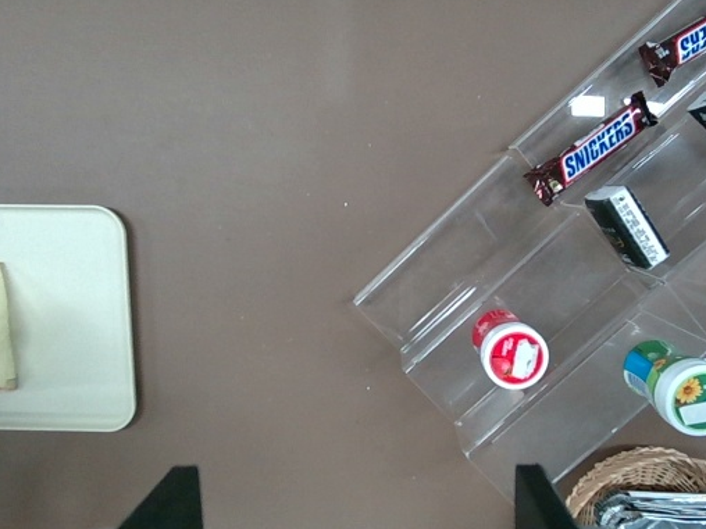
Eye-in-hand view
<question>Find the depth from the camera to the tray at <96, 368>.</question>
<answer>It's about 646 millimeters away.</answer>
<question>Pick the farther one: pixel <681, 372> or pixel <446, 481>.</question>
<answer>Farther: pixel <446, 481></answer>
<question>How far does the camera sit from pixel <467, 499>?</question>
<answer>I'd estimate 622 millimeters.</answer>
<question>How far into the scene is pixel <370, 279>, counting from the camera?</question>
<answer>It's roughly 604 millimeters from the lens.</answer>
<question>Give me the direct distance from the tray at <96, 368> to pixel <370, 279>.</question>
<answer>Straight line: 326 millimeters.</answer>
